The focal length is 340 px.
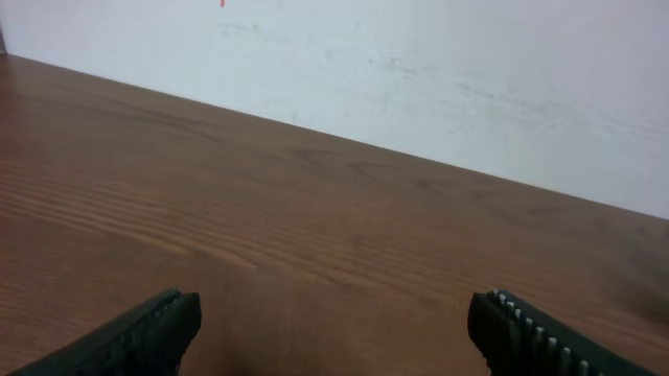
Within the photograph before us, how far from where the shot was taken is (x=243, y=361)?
0.795 feet

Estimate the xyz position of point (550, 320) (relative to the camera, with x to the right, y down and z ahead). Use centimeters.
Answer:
(4.6, 2.8, 7.3)

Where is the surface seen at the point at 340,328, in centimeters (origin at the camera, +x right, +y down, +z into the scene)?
(0.3, 11.8, 28.6)

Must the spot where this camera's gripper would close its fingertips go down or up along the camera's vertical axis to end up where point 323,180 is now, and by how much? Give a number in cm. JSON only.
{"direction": "up", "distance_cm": 4.5}

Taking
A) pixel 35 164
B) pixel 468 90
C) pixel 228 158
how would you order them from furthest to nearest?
1. pixel 468 90
2. pixel 228 158
3. pixel 35 164

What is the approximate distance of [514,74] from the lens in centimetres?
55.2

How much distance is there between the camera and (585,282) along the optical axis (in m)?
0.43

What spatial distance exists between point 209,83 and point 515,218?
1.801 ft

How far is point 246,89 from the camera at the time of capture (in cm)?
58.3

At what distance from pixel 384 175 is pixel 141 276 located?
361 mm

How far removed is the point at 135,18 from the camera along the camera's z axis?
533 mm

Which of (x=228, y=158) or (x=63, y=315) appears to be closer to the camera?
(x=63, y=315)

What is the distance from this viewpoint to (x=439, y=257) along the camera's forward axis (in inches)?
15.73

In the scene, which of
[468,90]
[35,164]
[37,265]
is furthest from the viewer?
[468,90]

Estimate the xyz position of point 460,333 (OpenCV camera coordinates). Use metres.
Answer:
(0.114, 0.134, 0.312)

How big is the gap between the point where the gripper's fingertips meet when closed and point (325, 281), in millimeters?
237

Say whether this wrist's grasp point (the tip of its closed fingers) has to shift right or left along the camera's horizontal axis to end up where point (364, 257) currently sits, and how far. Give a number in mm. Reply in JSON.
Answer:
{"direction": "right", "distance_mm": 30}

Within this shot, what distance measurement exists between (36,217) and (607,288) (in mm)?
639

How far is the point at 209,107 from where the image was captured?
23.19 inches

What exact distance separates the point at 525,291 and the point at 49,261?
46.3 centimetres

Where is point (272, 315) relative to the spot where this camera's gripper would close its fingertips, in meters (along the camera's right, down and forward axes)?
(-0.053, 0.072, 0.184)

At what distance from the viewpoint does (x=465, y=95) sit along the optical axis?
0.57m

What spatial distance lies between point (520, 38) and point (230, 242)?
0.52m

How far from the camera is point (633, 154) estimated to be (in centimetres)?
61.4

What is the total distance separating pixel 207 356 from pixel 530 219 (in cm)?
49.9

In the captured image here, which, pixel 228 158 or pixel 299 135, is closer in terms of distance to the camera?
pixel 228 158

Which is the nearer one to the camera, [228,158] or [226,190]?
[226,190]
